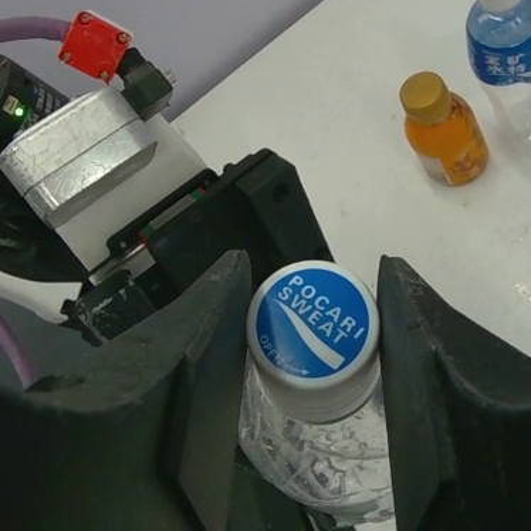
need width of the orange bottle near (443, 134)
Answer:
6.1 cm
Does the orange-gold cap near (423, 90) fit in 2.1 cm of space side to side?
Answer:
no
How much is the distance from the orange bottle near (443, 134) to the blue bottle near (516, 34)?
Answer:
11.6 cm
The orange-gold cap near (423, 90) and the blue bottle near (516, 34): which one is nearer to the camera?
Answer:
the blue bottle
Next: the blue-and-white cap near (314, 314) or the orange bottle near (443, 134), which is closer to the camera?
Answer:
the blue-and-white cap
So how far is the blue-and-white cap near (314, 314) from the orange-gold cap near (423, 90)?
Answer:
41.3 cm
